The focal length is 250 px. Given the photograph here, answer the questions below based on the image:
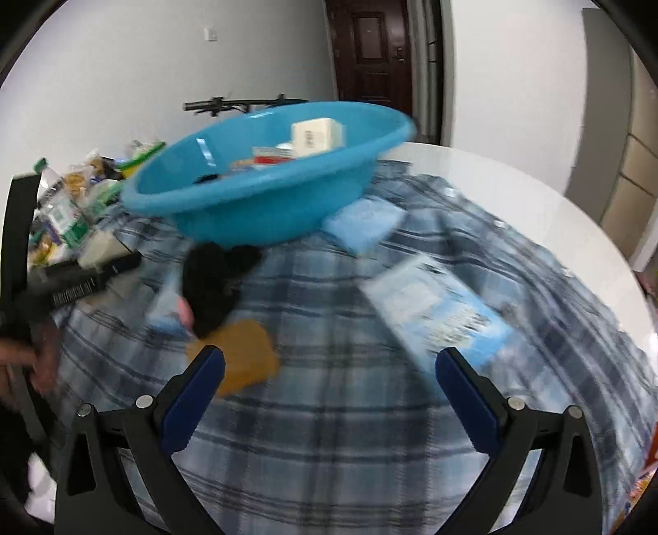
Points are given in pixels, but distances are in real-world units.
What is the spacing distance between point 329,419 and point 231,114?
5.219 ft

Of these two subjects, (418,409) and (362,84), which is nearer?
(418,409)

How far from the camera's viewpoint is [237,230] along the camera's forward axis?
20.2 centimetres

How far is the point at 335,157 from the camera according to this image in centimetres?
15.1

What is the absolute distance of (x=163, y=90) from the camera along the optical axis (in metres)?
0.686

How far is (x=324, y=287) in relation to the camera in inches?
7.83

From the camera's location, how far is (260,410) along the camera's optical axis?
0.460 ft

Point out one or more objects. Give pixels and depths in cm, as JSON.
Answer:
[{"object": "amber case", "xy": [242, 358], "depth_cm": 14.6}, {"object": "small blue tissue pack", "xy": [362, 222], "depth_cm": 22.1}, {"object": "large blue-and-white box", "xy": [440, 309], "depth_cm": 13.8}, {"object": "black plush toy", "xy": [213, 284], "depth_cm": 16.0}]

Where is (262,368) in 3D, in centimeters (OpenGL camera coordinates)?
(-4.0, -5.8, -14.6)

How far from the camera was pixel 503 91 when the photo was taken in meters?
0.878

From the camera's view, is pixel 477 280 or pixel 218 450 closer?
pixel 218 450

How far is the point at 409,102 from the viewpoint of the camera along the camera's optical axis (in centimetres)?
315.5

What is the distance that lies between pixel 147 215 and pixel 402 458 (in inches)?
9.16

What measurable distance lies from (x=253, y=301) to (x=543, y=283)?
265mm

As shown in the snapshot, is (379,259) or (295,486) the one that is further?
(379,259)

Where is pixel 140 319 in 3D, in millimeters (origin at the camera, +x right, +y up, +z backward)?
(-186, -44, -198)

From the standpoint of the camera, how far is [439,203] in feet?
0.897

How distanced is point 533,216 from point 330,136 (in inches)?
11.94
